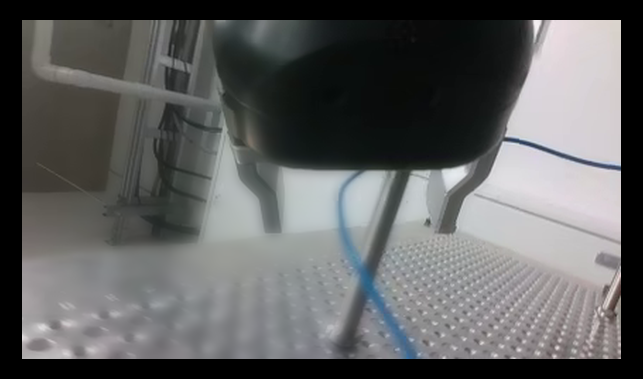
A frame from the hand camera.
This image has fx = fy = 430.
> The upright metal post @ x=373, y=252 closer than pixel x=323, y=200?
Yes
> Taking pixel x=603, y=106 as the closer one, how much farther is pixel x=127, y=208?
0.7 m
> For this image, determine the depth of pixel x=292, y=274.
0.3 m
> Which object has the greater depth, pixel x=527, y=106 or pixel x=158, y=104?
Pixel x=158, y=104
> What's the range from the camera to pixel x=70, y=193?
2.3 m
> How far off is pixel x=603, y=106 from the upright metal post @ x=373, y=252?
1.2 m
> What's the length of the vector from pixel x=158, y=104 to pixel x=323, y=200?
1.0 m
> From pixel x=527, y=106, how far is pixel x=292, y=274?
1.2 m
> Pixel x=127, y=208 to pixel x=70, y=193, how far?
0.7 m
